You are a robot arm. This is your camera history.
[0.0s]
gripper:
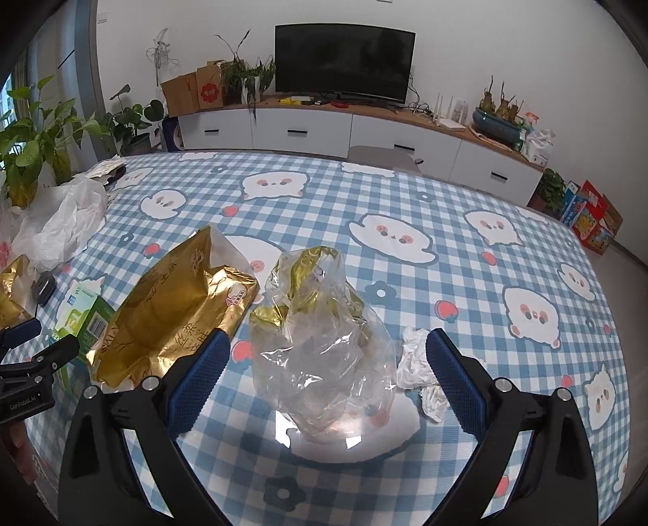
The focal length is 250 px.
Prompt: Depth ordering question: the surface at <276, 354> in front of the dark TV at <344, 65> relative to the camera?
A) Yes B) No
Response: A)

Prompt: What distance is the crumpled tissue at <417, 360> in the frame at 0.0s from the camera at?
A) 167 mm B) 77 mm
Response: A)

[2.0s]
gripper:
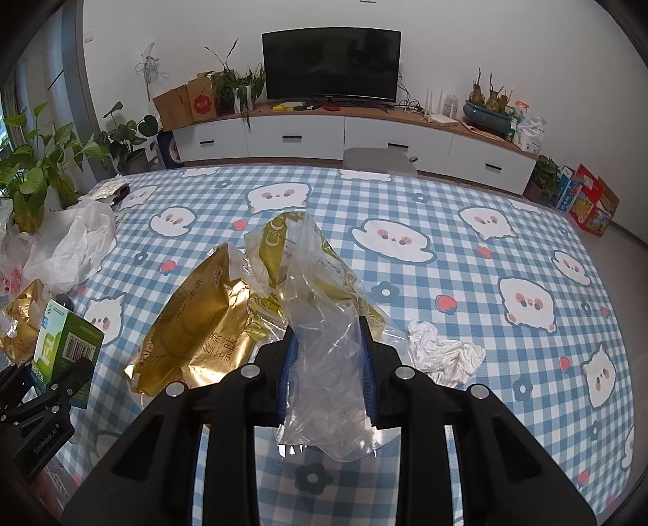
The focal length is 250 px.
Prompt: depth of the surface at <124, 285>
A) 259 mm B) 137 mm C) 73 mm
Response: A)

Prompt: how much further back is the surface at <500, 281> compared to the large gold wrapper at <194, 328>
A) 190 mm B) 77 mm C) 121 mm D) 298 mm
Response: B)

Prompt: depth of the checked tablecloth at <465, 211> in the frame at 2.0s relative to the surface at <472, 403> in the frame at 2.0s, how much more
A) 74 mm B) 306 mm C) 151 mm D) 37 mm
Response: B)

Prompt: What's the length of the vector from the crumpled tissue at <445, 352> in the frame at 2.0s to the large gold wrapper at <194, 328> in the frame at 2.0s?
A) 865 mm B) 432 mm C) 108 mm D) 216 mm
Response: D)

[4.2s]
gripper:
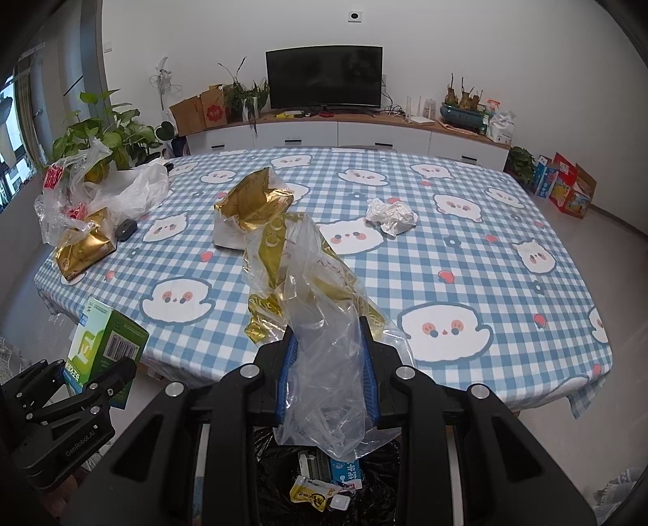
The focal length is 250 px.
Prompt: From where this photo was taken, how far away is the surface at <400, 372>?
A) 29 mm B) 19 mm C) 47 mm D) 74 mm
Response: D)

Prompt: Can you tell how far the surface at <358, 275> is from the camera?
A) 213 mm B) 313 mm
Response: B)

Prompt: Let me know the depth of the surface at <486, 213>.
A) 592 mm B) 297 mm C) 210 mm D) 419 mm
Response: D)

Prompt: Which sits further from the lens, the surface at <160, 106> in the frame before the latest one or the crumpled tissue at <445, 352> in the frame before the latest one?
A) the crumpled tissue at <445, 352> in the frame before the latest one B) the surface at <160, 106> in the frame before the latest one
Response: B)

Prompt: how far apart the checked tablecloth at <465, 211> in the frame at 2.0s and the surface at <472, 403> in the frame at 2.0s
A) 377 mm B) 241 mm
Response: A)

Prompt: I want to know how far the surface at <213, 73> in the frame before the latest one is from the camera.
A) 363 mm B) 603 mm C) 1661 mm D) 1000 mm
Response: D)

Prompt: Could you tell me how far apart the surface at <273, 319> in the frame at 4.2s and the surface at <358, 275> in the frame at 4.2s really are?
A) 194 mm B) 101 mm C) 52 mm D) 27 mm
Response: A)

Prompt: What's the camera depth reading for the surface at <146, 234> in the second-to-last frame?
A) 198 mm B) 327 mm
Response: B)

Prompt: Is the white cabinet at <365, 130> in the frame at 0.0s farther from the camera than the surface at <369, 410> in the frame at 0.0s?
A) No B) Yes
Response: B)

